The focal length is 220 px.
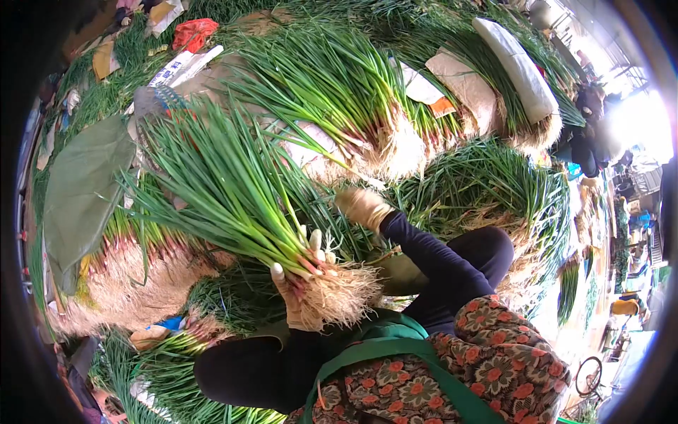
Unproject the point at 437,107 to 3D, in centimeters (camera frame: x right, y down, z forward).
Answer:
(35.9, -41.9, 73.5)

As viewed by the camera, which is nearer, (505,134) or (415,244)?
(415,244)

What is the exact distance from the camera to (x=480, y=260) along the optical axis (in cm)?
35.8

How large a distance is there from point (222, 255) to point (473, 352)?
546 millimetres

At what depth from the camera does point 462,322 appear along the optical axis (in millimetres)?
243

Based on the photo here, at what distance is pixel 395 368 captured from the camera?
228mm

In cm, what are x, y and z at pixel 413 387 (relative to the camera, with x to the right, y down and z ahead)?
(7.8, 20.2, 18.3)

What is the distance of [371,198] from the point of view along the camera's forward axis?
0.46 metres

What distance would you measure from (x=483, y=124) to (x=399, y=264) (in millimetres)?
731

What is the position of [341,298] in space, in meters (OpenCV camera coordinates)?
(-0.008, 0.130, 0.314)

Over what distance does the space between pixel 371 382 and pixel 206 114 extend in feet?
2.24

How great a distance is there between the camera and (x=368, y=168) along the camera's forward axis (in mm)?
605

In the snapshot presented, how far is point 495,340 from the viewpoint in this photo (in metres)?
0.17

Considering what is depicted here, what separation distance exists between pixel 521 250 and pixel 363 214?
1.636 feet

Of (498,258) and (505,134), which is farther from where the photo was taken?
(505,134)

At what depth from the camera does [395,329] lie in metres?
0.37

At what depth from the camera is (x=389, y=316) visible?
16.88 inches

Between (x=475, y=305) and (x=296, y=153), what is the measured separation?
19.59 inches

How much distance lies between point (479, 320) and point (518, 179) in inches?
29.57

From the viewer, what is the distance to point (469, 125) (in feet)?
2.47
